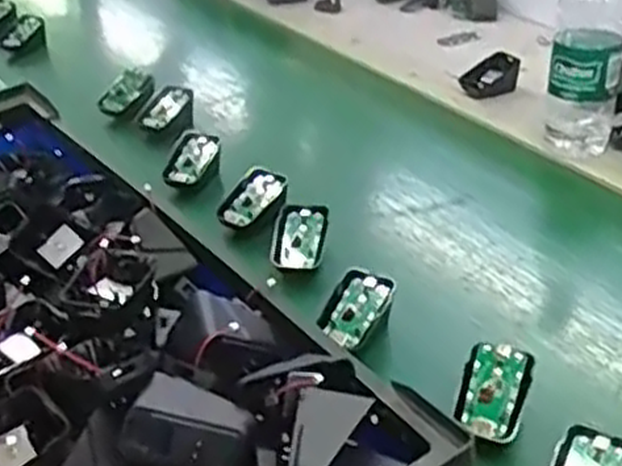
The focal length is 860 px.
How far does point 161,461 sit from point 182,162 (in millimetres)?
467

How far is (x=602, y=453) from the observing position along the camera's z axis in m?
0.51

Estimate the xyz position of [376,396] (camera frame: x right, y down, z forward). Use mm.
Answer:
(36, 90, 472)

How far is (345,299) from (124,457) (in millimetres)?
252

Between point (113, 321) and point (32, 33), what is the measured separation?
0.87m

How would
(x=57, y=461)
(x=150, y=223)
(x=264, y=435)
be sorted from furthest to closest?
(x=150, y=223), (x=264, y=435), (x=57, y=461)

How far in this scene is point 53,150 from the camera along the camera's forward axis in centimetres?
78.1

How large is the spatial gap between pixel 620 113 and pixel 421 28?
0.41m

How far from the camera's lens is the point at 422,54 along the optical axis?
1145 mm

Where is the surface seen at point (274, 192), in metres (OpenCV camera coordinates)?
(-0.034, -0.037, 0.797)

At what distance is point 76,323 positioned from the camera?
52.4 centimetres

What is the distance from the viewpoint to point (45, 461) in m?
0.42

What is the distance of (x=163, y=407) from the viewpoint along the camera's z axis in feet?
1.46

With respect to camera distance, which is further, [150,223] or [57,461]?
[150,223]

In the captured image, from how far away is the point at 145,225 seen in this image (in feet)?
2.12

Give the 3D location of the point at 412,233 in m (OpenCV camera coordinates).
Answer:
(0.093, 0.001, 0.786)

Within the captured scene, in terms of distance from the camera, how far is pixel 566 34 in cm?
83.8

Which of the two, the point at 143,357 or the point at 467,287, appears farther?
the point at 467,287

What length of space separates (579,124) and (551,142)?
0.05 meters

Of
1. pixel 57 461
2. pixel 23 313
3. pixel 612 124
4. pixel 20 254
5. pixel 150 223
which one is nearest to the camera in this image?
pixel 57 461

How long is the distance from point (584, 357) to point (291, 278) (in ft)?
0.80

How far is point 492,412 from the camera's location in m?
0.55

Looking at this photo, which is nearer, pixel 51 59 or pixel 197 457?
pixel 197 457
